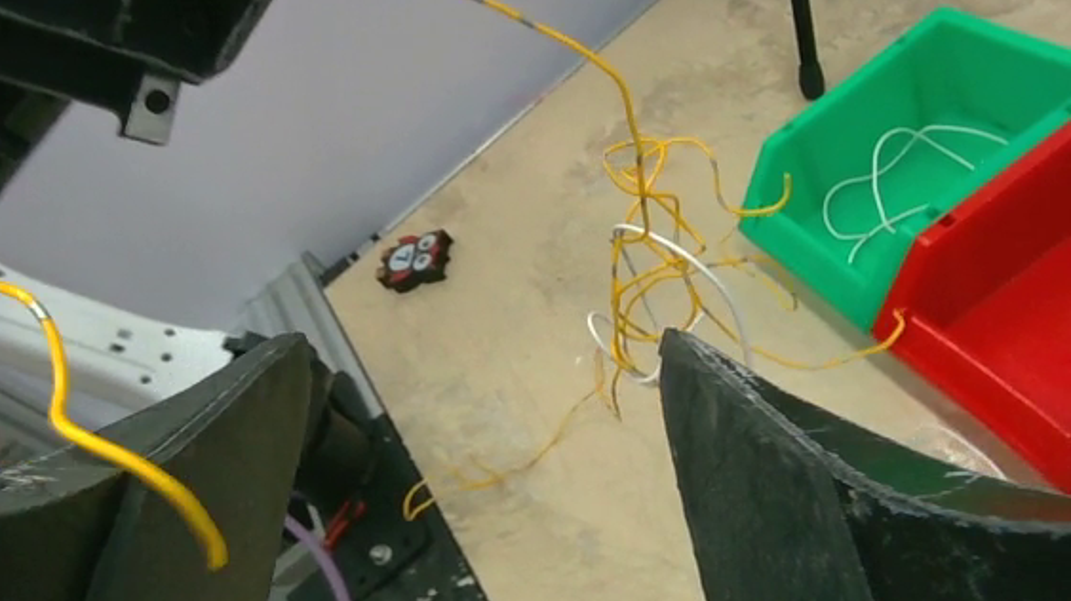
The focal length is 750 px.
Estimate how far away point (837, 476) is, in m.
0.075
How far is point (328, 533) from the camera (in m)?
0.541
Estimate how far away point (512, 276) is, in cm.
63.3
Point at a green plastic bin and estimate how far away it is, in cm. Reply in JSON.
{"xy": [957, 71], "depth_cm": 47.0}
